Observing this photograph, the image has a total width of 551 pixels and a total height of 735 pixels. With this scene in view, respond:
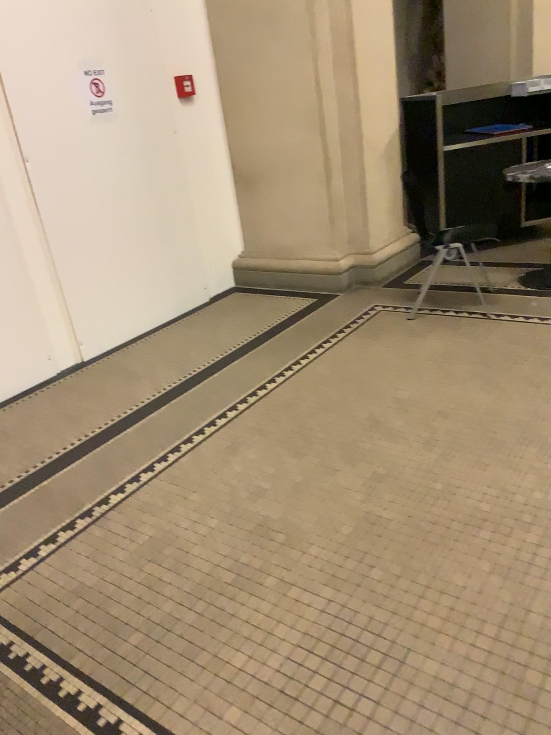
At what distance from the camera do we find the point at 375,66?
4250mm

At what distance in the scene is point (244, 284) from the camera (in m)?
4.85

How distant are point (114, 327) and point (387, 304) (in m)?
1.81

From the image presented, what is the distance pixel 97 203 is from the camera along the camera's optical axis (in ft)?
12.4

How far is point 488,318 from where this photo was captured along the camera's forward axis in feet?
11.6

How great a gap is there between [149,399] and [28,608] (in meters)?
1.41

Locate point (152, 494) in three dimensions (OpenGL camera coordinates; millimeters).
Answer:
(-475, -522, -2369)

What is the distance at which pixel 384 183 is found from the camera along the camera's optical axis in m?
4.53

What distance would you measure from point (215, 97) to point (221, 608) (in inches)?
150

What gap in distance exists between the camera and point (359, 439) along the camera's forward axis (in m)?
2.53

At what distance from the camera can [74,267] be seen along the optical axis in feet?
12.2

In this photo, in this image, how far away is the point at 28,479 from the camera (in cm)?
261

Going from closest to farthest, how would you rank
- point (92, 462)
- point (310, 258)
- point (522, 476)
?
1. point (522, 476)
2. point (92, 462)
3. point (310, 258)

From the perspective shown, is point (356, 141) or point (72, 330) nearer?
point (72, 330)

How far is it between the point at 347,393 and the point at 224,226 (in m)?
2.35

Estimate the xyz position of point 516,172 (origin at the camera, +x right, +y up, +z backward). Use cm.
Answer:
(183, 141, -460)

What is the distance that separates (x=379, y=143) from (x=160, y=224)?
1673mm

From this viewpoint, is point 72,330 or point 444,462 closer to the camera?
point 444,462

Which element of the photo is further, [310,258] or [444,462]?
[310,258]

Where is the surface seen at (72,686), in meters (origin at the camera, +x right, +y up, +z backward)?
(-0.53, -0.85, -1.59)

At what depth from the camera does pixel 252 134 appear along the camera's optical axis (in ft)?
14.5

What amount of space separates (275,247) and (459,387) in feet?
7.47

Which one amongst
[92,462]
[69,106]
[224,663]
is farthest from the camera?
[69,106]
